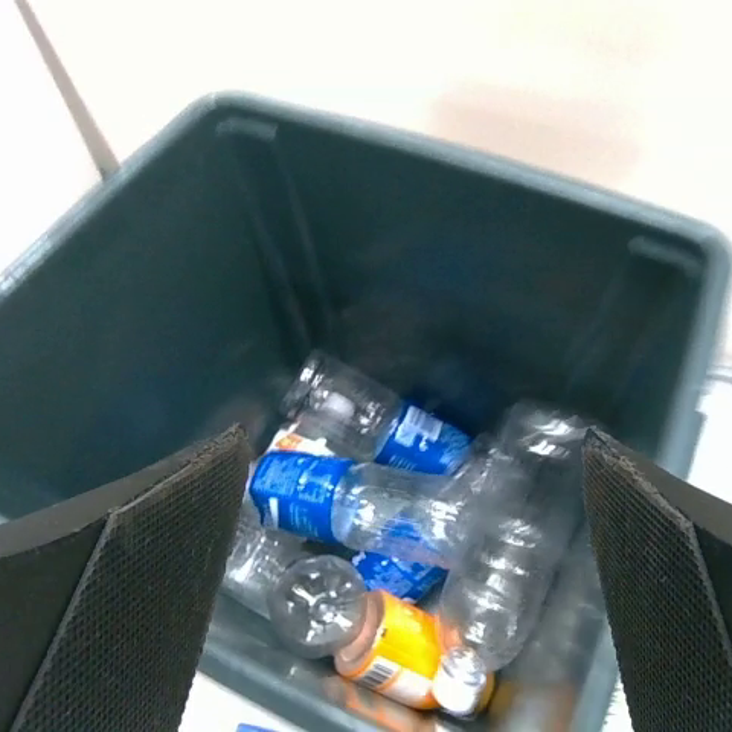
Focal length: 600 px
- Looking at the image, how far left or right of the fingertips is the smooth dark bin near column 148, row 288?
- It's 16.8 cm left.
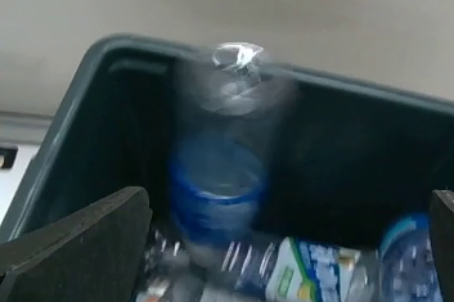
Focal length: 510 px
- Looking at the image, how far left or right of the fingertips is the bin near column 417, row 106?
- It's 8.4 cm right.
